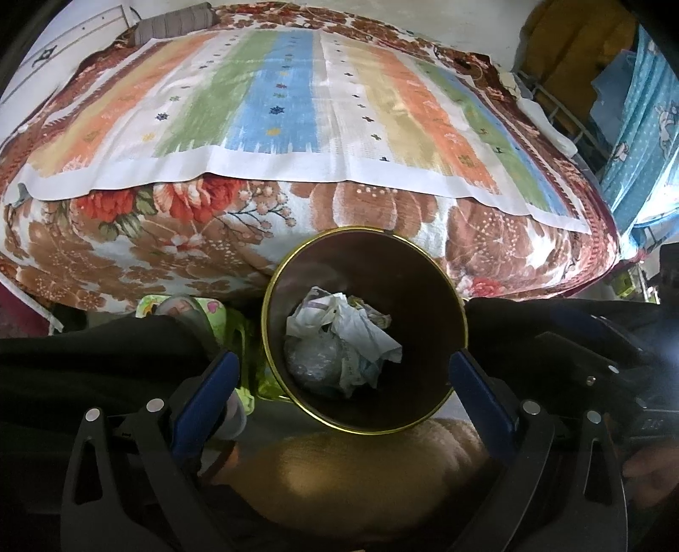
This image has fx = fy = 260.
the spot at (265, 207) depth from viewpoint (inches): 11
the floral blanket at pixel (382, 212) depth (from camera) (inches): 12
closer to viewer the spot at (303, 319) vs the spot at (363, 216): spot at (363, 216)
distance between the spot at (265, 207) and the striped mat at pixel (288, 106) (inches): 8
